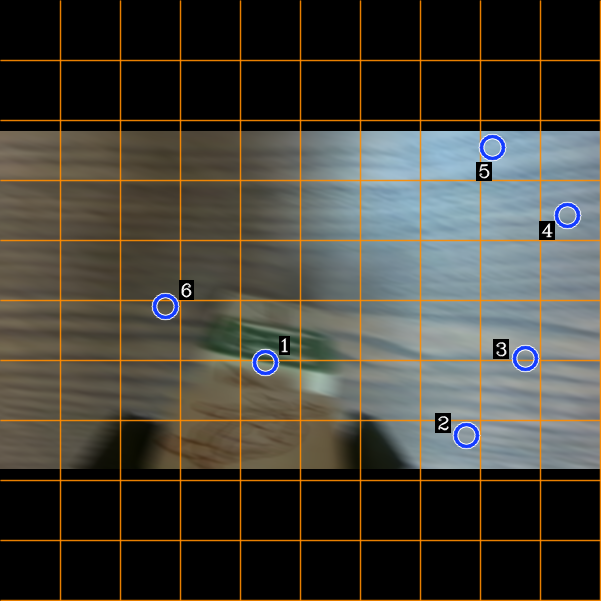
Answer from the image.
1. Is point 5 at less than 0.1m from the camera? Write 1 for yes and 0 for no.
0
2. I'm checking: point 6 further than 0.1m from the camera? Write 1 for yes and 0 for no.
1
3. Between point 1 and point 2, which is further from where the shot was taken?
point 2
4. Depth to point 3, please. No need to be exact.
0.19m
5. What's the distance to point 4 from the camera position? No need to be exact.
0.18m
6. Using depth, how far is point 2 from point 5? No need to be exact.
0.09m
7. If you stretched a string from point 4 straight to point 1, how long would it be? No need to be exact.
0.11m
